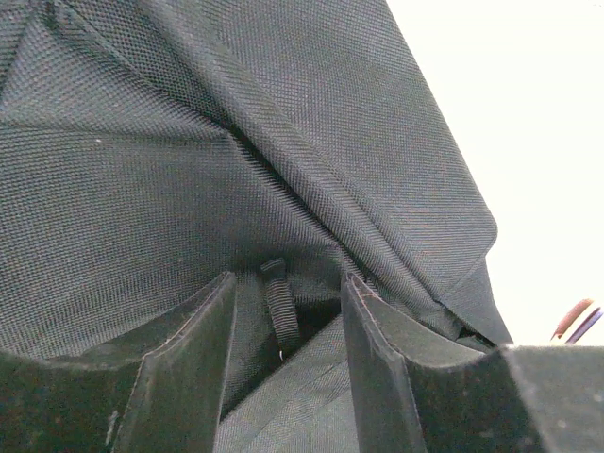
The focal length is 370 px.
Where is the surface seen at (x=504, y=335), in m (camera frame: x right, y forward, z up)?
(0.106, 0.194, -0.055)

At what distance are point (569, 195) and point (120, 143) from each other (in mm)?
267

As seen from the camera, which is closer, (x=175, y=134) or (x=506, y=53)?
(x=175, y=134)

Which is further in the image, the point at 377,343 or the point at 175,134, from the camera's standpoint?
the point at 175,134

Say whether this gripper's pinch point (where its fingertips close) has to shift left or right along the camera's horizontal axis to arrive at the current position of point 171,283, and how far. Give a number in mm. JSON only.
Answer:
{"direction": "left", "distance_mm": 42}

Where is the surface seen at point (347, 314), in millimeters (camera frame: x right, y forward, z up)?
(14, 122, -28)

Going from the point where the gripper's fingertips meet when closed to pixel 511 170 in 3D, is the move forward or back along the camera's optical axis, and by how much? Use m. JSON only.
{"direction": "forward", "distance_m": 0.063}

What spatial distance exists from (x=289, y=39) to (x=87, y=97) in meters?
0.057

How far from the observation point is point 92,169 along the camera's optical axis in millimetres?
106

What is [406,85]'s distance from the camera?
5.21 inches

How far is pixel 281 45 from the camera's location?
4.19 inches

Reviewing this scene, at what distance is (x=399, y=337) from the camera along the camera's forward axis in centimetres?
8.0

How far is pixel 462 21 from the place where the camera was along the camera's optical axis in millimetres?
158

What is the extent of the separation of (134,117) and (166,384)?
7.0 cm

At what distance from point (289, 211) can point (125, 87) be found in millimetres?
62

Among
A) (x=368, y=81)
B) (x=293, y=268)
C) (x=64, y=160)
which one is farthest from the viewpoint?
(x=293, y=268)

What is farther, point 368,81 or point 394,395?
point 368,81

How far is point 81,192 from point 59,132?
0.018 meters

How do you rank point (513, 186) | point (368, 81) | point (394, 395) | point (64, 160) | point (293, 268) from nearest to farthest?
point (394, 395) < point (64, 160) < point (368, 81) < point (293, 268) < point (513, 186)

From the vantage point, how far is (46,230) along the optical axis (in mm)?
109

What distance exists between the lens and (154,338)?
8.0cm

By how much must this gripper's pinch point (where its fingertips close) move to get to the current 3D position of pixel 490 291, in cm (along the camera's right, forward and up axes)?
(9.8, 3.2, -1.1)

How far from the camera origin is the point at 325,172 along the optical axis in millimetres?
122

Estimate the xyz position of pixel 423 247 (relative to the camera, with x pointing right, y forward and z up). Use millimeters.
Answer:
(49, 152, -7)

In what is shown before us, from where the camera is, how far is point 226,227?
12.9cm

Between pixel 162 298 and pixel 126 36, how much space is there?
0.087 meters

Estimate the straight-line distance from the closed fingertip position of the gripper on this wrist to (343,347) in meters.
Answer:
0.041
